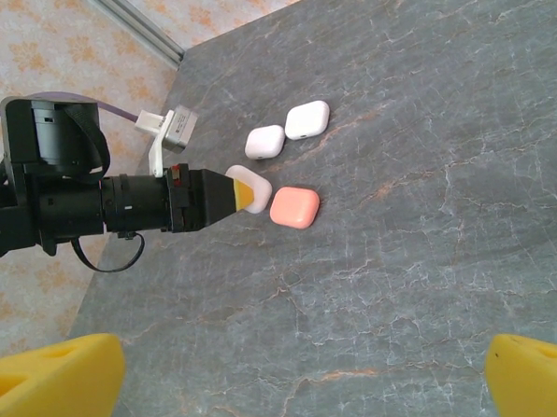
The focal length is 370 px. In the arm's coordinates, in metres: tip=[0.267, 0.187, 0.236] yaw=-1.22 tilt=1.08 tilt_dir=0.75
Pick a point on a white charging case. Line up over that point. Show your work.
White charging case: pixel (306, 118)
Where the gripper would land: (492, 387)
Gap right in the picture ≈ -0.137 m
Gap up in the picture ≈ 0.299 m
Picture right, in the arm's axes = (cos(yaw), sin(yaw)) = (cos(-1.22), sin(-1.22)) = (0.344, -0.939)
Picture up, in the arm's axes = (-sin(yaw), cos(yaw)) = (0.939, 0.344)
Move = gap right × picture right + gap up × picture up = -0.137 × (0.344, -0.939) + 0.299 × (0.939, 0.344) = (0.234, 0.231) m
Target = tip + move = (0.267, 0.187) + (0.234, 0.231) = (0.501, 0.418) m
Distance to move = √(0.234² + 0.231²) = 0.329 m
Lined up to begin with (within 0.02 m)? 0.329 ≥ 0.02, so no
